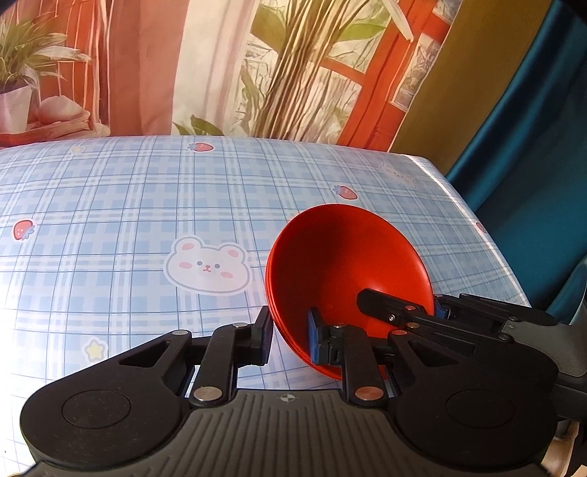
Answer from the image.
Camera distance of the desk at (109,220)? roughly 209 mm
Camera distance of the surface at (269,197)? roughly 285 mm
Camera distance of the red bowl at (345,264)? roughly 202 mm
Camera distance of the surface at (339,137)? roughly 460 mm
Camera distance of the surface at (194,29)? roughly 275 mm
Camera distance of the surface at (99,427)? roughly 39 mm
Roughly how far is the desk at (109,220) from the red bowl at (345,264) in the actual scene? roughly 206 mm
